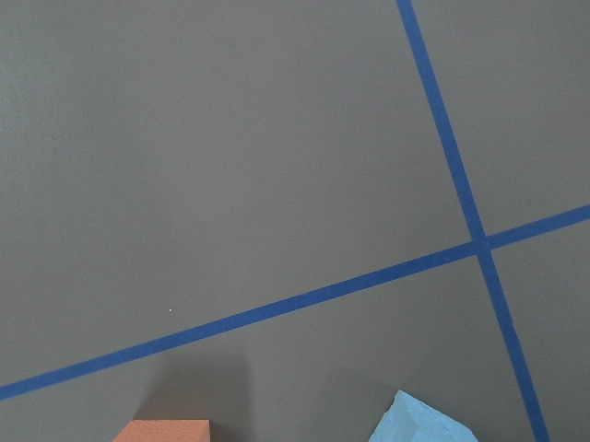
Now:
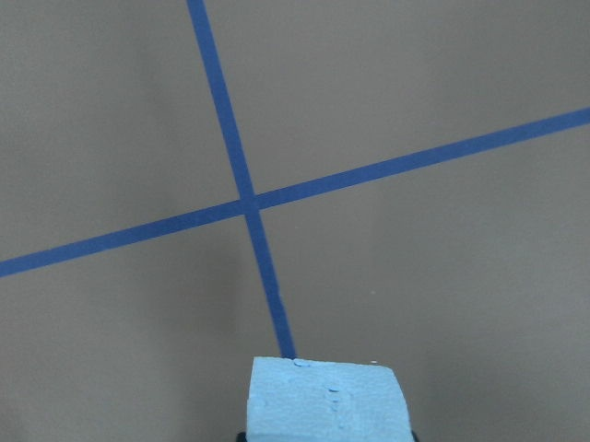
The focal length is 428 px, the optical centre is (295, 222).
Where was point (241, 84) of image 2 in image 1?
[469, 143]
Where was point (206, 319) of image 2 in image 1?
[445, 352]
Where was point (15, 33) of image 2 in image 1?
[278, 114]
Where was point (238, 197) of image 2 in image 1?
[470, 239]
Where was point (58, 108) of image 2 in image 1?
[314, 173]
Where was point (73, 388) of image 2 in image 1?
[325, 421]
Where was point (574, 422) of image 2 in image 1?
out of view
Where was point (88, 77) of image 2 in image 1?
[339, 146]
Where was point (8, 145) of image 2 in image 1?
[272, 206]
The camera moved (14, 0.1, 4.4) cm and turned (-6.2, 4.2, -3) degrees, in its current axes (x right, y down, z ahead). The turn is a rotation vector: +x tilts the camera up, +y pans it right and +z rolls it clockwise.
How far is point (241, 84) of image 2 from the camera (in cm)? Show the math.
Match in image 1: (469, 143)
Lens distortion: small
With the camera's turn undone = (469, 143) rotated by (6.2, -4.2, 3) degrees = (442, 105)
Disparity in x = 442 - 241 = 201 px
Pixels from centre = 442 - 295 = 147 px
Depth = (focal length × move right - pixels from centre × move ahead) / disparity = (428 × 14 - 147 × 4.4) / 201 = (5992 - 646.8) / 201 = 5345.2 / 201 = 26.6 cm
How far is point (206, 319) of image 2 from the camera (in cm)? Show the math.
Match in image 1: (445, 352)
Lens distortion: small
With the camera's turn undone = (445, 352) rotated by (6.2, -4.2, 3) degrees = (402, 307)
Disparity in x = 402 - 206 = 196 px
Pixels from centre = 402 - 295 = 107 px
Depth = (focal length × move right - pixels from centre × move ahead) / disparity = (428 × 14 - 107 × 4.4) / 196 = (5992 - 470.8) / 196 = 5521.2 / 196 = 28.2 cm
